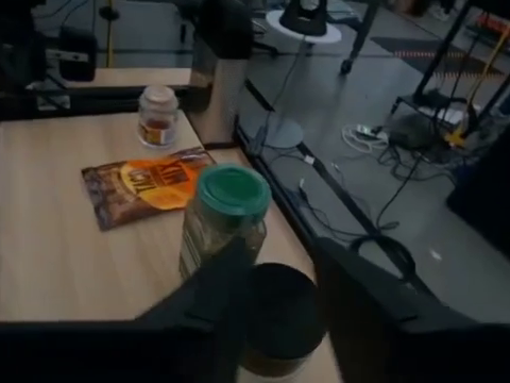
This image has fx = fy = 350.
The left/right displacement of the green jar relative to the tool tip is 2.3 cm left.
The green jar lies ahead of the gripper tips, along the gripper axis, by 7.5 cm.
